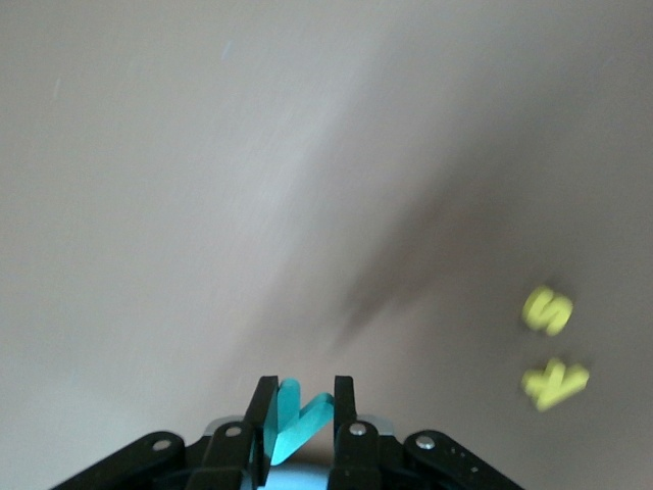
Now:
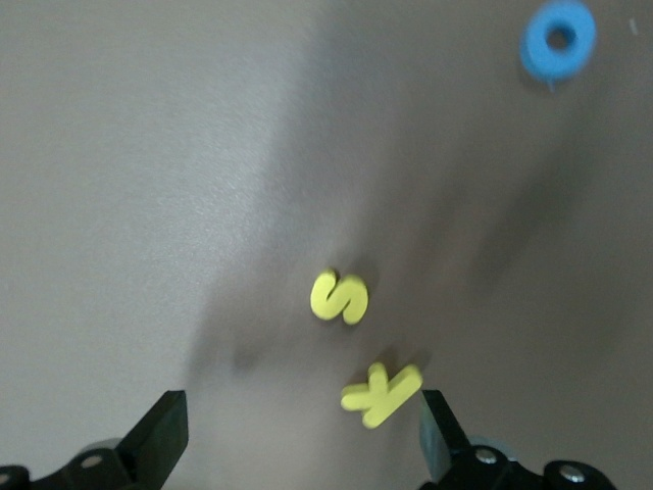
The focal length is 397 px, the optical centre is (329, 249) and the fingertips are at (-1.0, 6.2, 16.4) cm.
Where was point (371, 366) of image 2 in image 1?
[552, 359]
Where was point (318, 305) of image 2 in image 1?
[533, 316]
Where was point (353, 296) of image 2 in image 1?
[560, 314]
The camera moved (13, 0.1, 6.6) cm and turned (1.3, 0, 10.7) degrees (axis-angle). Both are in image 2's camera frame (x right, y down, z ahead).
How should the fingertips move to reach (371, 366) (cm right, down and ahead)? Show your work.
Same point in image 1: (552, 359)
Lens distortion: small
With the camera's turn undone = (552, 359) rotated by (-1.3, 0, -10.7) degrees = (571, 325)
Parallax in x = 571 - 371 = 200 px
Pixels from centre = 571 - 329 = 242 px
Depth = (focal length * move right - pixels from centre * move ahead) / parallax = (397 * 13 - 242 * 6.6) / 200 = (5161 - 1597.2) / 200 = 3563.8 / 200 = 17.8 cm
Right of the camera = (x - centre x) * depth / focal length = (371 - 329) * 17.8 / 397 = 1.9 cm
Down from the camera = (y - centre y) * depth / focal length = (366 - 249) * 17.8 / 397 = 5.2 cm
Offset = (right, down, depth) - fingertips = (1.9, 5.2, 17.8) - (-1.0, 6.2, 16.4) = (2.9, -1.0, 1.4) cm
Between the fingers? maybe
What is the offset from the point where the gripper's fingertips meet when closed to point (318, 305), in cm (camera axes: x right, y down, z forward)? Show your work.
Same point in image 1: (533, 316)
Lens distortion: small
With the camera's turn undone = (533, 316) rotated by (-1.3, 0, -10.7) degrees = (543, 286)
Parallax in x = 543 - 318 = 225 px
Pixels from centre = 543 - 329 = 214 px
Depth = (focal length * move right - pixels from centre * move ahead) / parallax = (397 * 13 - 214 * 6.6) / 225 = (5161 - 1412.4) / 225 = 3748.6 / 225 = 16.7 cm
Right of the camera = (x - centre x) * depth / focal length = (318 - 329) * 16.7 / 397 = -0.5 cm
Down from the camera = (y - centre y) * depth / focal length = (305 - 249) * 16.7 / 397 = 2.4 cm
Offset = (right, down, depth) - fingertips = (-0.5, 2.4, 16.7) - (-1.0, 6.2, 16.4) = (0.5, -3.8, 0.3) cm
Between the fingers? no
